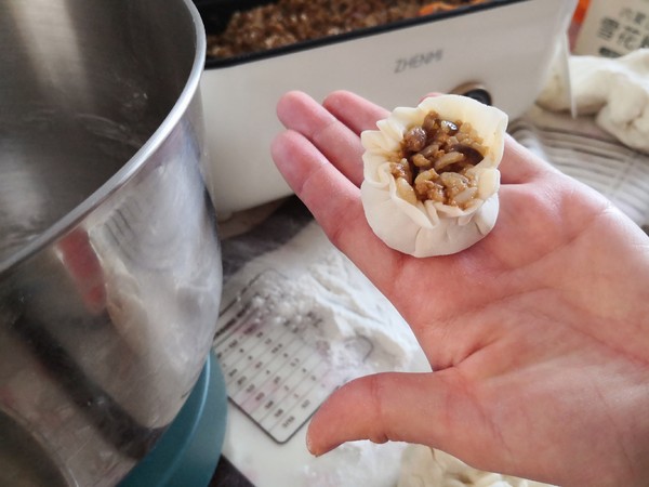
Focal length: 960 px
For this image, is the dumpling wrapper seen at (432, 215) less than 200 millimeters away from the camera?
no

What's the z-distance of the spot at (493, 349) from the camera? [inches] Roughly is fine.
Around 11 inches.

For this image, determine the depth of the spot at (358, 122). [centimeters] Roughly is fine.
Close to 35 centimeters.

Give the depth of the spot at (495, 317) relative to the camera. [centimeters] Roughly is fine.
Approximately 29 centimeters.

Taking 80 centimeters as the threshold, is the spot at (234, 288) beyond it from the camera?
no

